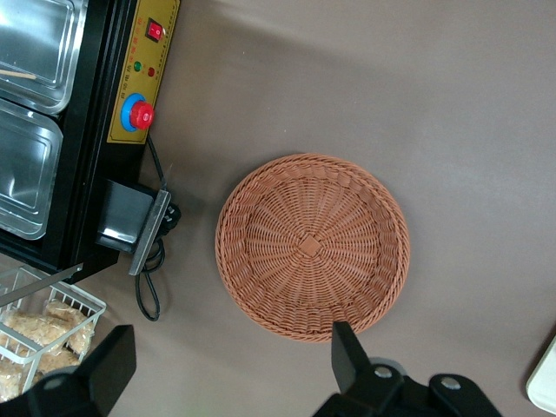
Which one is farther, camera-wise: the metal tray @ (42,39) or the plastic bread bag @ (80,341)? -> plastic bread bag
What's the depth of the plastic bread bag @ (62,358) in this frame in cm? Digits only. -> 62.8
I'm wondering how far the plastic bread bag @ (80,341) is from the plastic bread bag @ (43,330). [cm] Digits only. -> 6.5
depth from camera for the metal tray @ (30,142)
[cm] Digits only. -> 49.0
